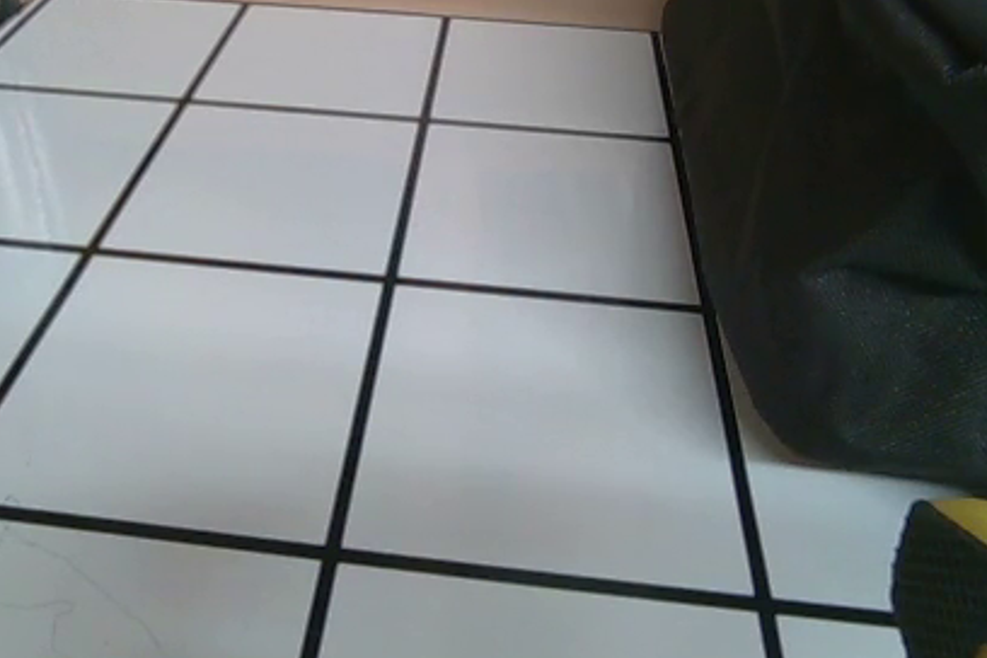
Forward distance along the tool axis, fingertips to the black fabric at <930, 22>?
about 4.5 in
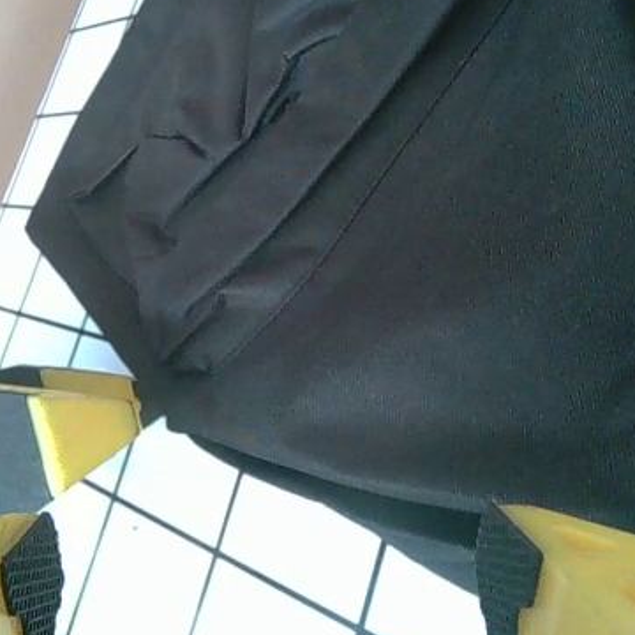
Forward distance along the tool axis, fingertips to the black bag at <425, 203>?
about 7.4 in
